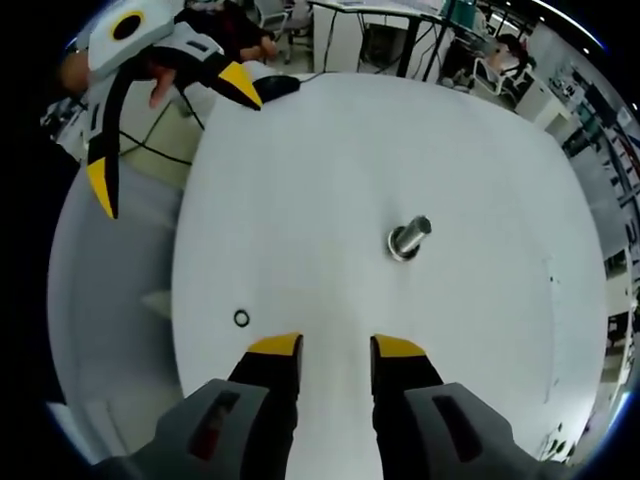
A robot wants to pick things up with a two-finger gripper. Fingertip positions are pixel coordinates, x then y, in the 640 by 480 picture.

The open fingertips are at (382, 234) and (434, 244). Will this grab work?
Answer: Yes

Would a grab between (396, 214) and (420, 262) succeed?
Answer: Yes

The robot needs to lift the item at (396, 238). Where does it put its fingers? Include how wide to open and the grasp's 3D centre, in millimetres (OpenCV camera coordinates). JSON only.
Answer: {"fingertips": [[391, 218], [427, 258]], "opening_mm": 51, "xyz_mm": [77, -6, 190]}

